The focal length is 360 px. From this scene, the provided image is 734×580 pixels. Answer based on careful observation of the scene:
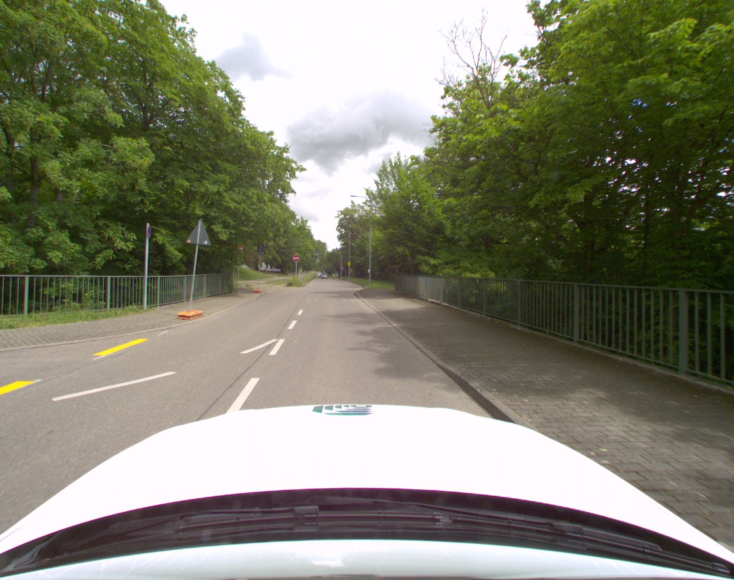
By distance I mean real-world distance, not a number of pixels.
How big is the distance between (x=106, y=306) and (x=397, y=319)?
28.9 ft

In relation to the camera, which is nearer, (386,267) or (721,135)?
(721,135)

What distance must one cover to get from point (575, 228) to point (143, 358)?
9.54 m

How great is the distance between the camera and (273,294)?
2176 cm

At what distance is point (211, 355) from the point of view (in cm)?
640

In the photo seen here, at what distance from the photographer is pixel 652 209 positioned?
756 cm

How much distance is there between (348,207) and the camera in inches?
2599

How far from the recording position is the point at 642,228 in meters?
7.92

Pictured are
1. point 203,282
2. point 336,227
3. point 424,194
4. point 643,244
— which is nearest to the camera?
point 643,244

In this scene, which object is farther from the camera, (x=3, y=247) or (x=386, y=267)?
(x=386, y=267)

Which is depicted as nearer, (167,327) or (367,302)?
(167,327)

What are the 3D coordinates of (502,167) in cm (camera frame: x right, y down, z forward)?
(277, -253, 771)

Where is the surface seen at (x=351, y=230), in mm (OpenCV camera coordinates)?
(-3029, -10774, 66774)

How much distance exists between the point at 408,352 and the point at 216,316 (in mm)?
7156

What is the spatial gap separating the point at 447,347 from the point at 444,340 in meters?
0.82

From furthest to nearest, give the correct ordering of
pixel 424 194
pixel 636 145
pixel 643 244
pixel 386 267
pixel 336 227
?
pixel 336 227, pixel 386 267, pixel 424 194, pixel 643 244, pixel 636 145

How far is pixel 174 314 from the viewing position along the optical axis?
36.4 feet

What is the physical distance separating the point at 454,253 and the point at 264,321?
11.8 meters

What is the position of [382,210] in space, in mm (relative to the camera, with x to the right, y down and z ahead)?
(801, -4525, 21043)

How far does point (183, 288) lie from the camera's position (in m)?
14.4

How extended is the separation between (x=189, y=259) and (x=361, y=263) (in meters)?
37.3

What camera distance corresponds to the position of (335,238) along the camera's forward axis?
217 feet

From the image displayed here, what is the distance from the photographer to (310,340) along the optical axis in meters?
8.03
